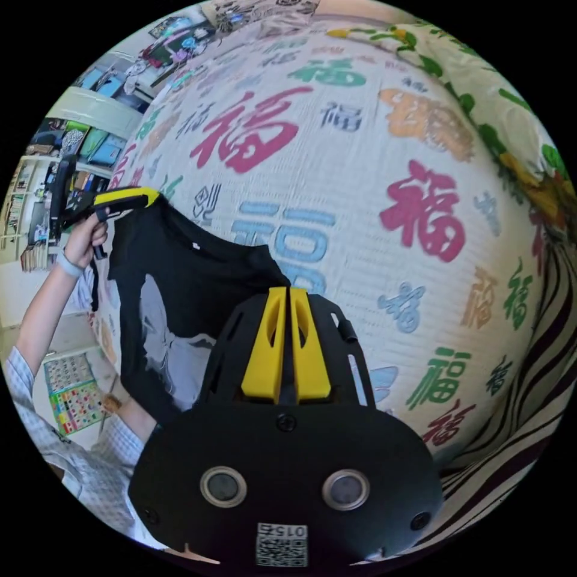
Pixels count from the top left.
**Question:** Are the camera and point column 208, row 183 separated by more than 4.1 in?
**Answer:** yep

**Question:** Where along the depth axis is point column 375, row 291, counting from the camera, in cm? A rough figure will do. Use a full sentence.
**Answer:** The z-distance from the camera to point column 375, row 291 is 16 cm.

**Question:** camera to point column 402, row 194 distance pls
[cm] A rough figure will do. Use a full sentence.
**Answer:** The estimated depth of point column 402, row 194 from the camera is 14 cm.

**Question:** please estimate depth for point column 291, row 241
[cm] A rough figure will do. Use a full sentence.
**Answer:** Point column 291, row 241 has a depth from the camera of 18 cm.

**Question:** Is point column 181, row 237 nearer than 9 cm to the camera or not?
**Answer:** nope

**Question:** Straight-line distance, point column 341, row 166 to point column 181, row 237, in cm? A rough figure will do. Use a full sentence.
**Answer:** Point column 341, row 166 and point column 181, row 237 are 24 cm apart.

